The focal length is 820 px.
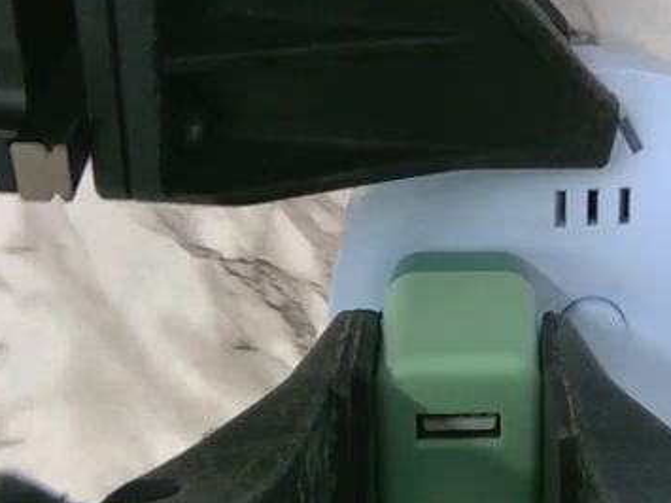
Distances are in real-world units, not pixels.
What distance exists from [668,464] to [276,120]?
0.086m

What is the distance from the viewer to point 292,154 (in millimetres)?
140

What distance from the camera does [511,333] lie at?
0.406ft

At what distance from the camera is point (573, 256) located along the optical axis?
0.156 metres

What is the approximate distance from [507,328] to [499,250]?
0.112 ft

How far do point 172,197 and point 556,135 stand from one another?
2.58 inches

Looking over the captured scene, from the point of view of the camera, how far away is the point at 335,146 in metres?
0.141

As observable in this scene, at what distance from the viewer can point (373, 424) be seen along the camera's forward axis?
11.0cm

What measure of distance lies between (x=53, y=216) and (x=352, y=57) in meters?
0.186

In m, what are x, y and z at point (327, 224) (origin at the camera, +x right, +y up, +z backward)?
(-0.001, 0.008, -0.244)

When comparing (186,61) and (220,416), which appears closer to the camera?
(186,61)

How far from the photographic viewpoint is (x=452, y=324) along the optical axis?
127 millimetres

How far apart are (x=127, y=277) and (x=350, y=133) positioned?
15.7 cm

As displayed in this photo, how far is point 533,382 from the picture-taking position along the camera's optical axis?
4.67 inches

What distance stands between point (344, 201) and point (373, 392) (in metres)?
0.127

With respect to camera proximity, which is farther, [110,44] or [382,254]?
[382,254]

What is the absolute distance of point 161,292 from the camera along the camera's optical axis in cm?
27.3

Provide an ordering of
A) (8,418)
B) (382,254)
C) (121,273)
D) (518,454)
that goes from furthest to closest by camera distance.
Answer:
(8,418), (121,273), (382,254), (518,454)

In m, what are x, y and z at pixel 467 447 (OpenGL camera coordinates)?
(0.020, -0.029, -0.121)

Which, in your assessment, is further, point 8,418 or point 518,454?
point 8,418

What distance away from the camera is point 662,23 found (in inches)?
7.71

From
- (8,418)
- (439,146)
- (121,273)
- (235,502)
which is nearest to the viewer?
(235,502)

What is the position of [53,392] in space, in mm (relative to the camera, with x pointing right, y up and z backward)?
(-91, -47, -297)
